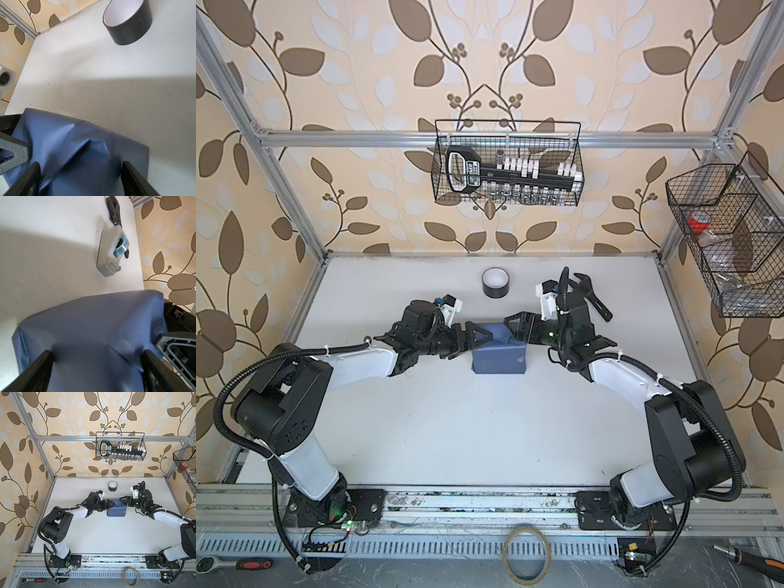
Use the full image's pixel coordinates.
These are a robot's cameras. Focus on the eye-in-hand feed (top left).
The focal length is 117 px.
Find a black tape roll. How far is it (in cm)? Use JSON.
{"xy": [126, 21], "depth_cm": 20.2}
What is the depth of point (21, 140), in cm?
13.7
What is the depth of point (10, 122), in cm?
19.1
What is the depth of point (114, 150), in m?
0.088
